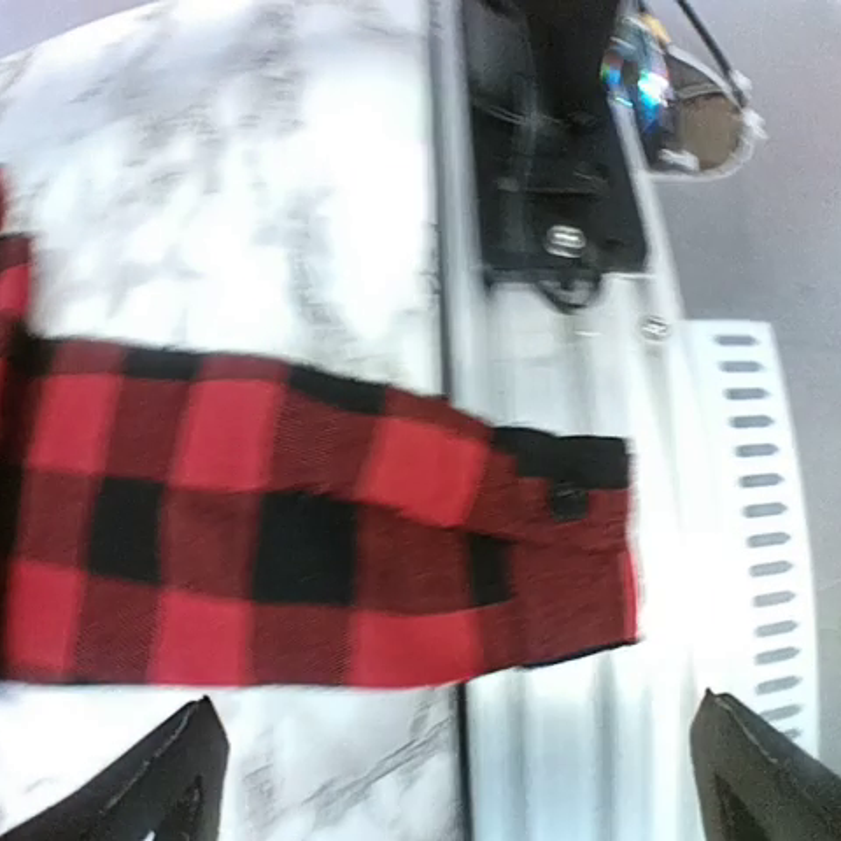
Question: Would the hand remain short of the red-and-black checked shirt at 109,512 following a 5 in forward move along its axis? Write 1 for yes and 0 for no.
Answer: 0

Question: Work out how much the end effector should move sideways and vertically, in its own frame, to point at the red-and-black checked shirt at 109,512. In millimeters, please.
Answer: Left 130 mm and down 21 mm.

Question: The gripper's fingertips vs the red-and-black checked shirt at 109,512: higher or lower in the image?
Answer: Lower.

